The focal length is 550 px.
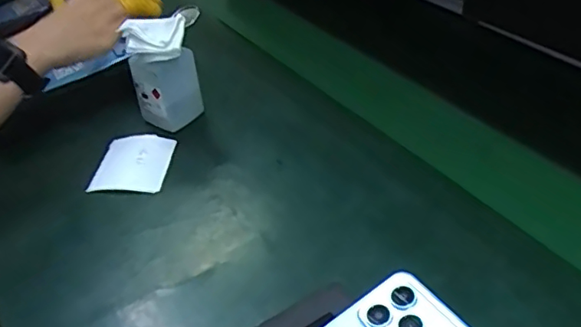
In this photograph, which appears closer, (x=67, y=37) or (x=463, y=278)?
(x=463, y=278)

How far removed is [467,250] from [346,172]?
13.6 centimetres

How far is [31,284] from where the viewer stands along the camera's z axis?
1.494 ft

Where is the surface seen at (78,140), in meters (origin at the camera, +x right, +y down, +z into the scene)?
(-0.236, -0.026, 0.601)

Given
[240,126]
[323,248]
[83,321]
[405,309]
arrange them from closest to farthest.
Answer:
[405,309] < [83,321] < [323,248] < [240,126]

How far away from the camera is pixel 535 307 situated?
1.326ft

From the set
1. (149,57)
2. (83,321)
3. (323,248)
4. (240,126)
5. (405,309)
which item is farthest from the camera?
(240,126)

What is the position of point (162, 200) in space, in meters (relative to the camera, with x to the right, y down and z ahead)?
(-0.120, 0.034, 0.507)

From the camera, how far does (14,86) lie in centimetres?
51.3

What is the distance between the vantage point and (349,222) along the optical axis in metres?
0.47

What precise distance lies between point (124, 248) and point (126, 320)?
0.07 m

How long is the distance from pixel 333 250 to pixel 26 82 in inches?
13.13

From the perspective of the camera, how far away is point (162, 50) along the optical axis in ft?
1.70

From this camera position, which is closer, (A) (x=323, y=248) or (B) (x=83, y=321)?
(B) (x=83, y=321)

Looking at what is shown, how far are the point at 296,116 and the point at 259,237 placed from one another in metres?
0.17

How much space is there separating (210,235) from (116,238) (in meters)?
0.08

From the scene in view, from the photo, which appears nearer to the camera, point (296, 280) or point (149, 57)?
point (296, 280)

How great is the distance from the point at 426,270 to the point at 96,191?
30.8 centimetres

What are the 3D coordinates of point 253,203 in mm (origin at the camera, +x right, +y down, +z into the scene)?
(-34, 37, 501)

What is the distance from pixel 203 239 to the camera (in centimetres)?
47.1

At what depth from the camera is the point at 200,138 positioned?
1.886 feet

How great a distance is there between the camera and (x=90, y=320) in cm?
40.0

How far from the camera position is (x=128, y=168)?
53.6 cm
